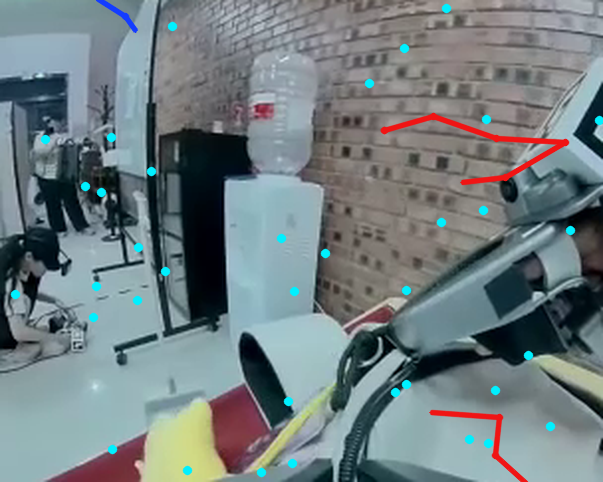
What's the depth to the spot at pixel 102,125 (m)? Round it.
3.1
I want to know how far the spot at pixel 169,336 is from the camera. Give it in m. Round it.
1.5
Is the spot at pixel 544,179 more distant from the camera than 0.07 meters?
yes
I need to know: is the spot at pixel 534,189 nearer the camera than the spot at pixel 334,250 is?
yes
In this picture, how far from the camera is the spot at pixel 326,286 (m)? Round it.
1.4
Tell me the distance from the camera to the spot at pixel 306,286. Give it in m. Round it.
1.3
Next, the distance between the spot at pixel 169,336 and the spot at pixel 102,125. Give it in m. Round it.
2.9
